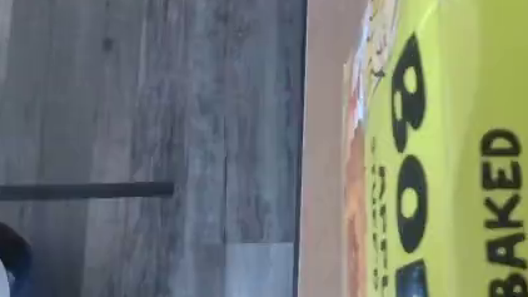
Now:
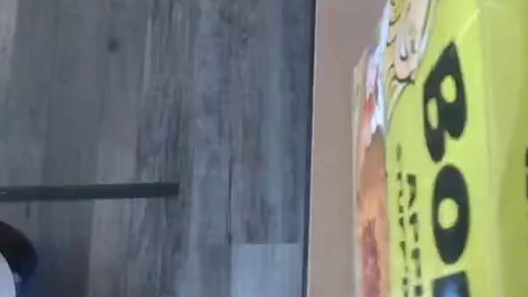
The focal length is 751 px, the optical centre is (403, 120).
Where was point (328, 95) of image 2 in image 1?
[319, 92]
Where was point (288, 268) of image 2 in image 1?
[283, 267]
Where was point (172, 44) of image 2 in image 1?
[167, 43]
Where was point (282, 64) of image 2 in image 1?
[277, 63]
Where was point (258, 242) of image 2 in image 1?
[253, 241]
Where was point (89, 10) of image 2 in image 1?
[84, 9]
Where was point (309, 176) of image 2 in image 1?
[300, 171]
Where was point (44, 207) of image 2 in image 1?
[39, 206]
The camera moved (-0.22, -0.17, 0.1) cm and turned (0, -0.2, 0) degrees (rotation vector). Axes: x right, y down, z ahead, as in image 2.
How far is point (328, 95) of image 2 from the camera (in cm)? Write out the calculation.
Same point in image 1: (319, 92)
Lens distortion: small
Without the rotation = (319, 92) rotated by (0, 0.2, 0) degrees = (322, 92)
Shift in x = 322 - 328 = -6 px, too small to triangulate
Depth: about 28.4 cm
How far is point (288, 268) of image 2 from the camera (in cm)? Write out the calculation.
Same point in image 1: (283, 267)
Lens distortion: small
Without the rotation = (283, 267) rotated by (0, 0.2, 0) degrees = (286, 267)
Shift in x = 286 - 288 = -2 px, too small to triangulate
Depth: about 96.8 cm
